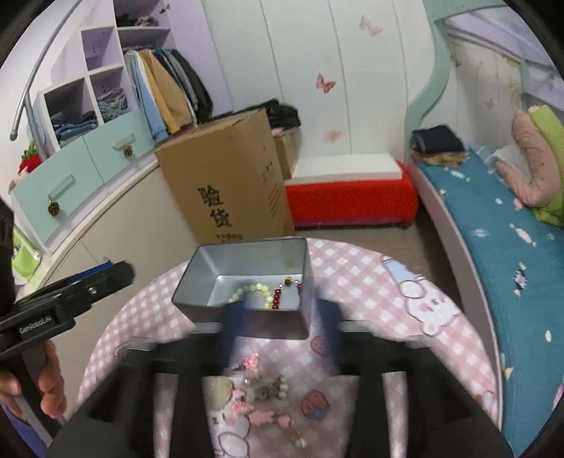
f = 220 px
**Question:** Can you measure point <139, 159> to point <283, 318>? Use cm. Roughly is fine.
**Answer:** 105 cm

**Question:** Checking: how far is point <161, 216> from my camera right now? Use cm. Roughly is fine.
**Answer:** 91 cm

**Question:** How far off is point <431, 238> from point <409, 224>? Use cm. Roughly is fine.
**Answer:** 18 cm

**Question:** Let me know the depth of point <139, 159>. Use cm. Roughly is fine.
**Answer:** 86 cm

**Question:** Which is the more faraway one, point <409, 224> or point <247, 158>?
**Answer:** point <409, 224>

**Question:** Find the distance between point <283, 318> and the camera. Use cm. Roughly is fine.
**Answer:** 19 cm

